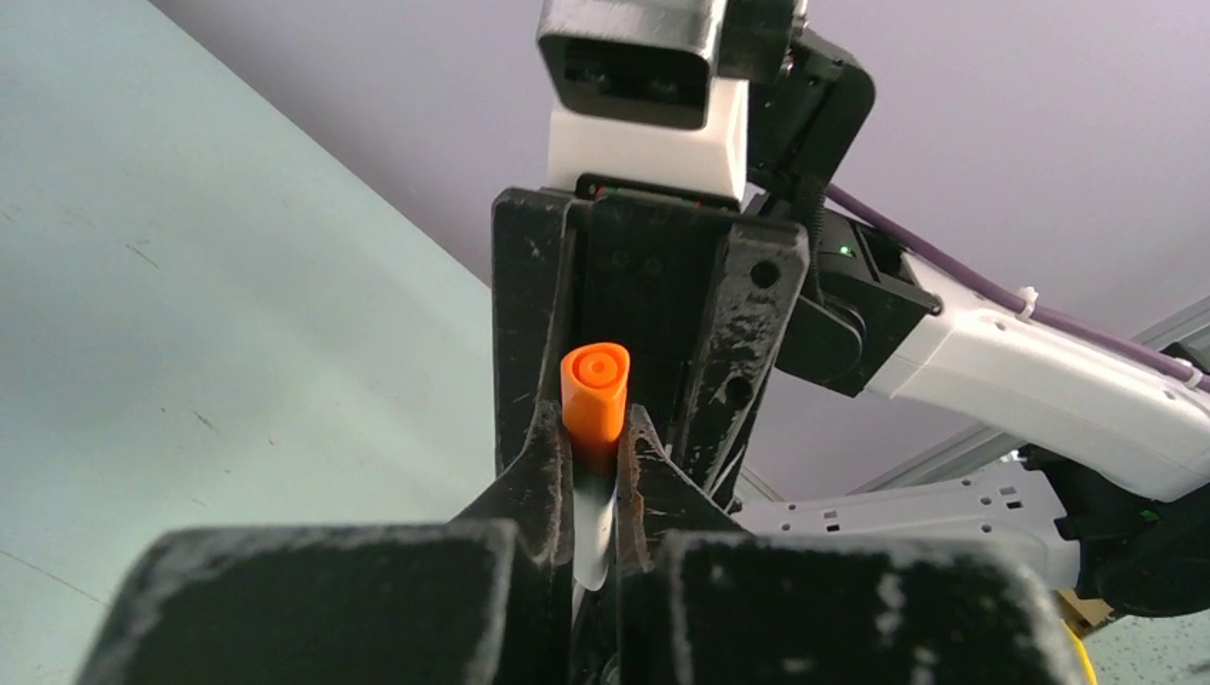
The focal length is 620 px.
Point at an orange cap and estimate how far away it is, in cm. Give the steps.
Position in the image: (594, 371)
Edge pixels: (595, 344), (595, 471)
Apparent size = 471 - 344 = 127 px
True size: about 2.5 cm
Distance = focal length * true size / apparent size = 620 * 2.5 / 127 = 12.2 cm
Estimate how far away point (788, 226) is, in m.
0.163
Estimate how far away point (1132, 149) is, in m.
0.530
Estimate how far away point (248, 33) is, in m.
0.632
